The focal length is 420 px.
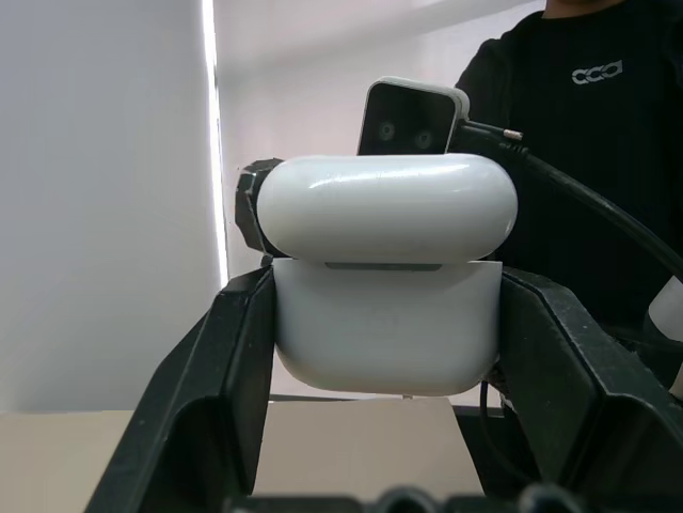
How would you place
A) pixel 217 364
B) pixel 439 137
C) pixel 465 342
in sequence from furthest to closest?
pixel 439 137
pixel 465 342
pixel 217 364

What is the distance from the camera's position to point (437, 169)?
7.6 cm

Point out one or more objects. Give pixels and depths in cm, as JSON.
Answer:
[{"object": "case", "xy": [384, 322], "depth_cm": 8.9}]

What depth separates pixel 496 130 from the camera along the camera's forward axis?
0.170m

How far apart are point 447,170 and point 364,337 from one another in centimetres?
3.8

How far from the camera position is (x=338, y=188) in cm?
7.7

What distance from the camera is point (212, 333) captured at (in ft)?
0.227

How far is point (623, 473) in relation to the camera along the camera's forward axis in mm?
61

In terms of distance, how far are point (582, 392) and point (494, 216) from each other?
0.104ft

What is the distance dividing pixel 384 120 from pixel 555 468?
6.15 inches

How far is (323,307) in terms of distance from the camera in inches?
3.55

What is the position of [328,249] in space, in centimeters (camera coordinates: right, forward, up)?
(-0.2, 8.1, 0.2)

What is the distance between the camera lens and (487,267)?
87mm

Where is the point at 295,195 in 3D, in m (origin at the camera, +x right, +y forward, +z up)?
(-0.008, 0.078, 0.012)

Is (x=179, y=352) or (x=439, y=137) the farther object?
(x=439, y=137)

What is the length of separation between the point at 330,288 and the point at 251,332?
0.071ft

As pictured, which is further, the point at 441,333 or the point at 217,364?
the point at 441,333

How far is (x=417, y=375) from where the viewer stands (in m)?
0.089
